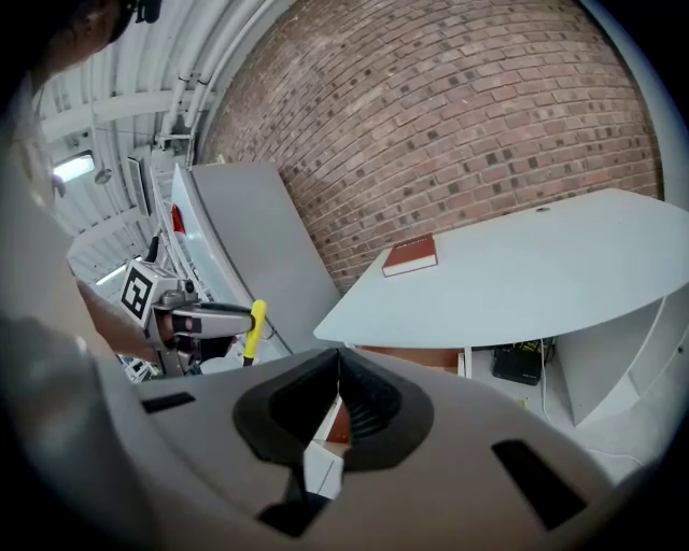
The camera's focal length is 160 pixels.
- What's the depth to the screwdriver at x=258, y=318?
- About 20 centimetres
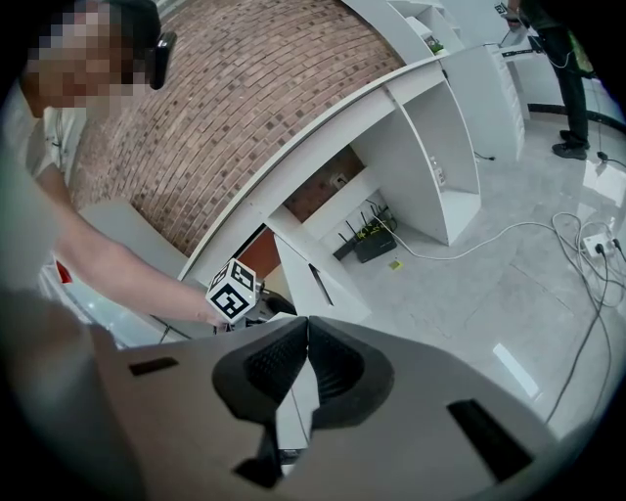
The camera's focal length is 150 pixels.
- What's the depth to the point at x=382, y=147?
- About 53 centimetres
